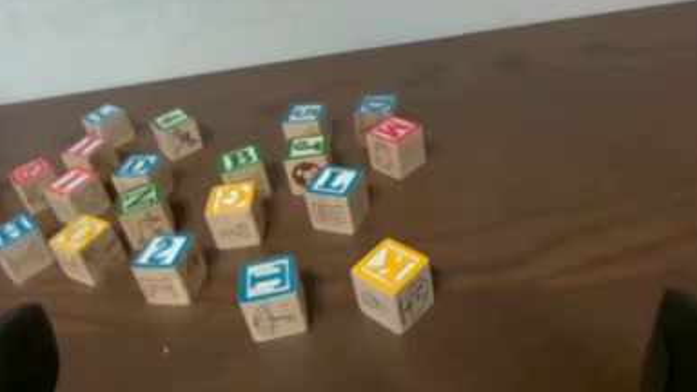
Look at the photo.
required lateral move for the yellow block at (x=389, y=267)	Right.
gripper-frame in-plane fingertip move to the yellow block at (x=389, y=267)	Right 0.023 m, then down 0.112 m.
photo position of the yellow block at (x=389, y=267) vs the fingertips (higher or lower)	Higher.
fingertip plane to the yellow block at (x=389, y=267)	0.172 m.
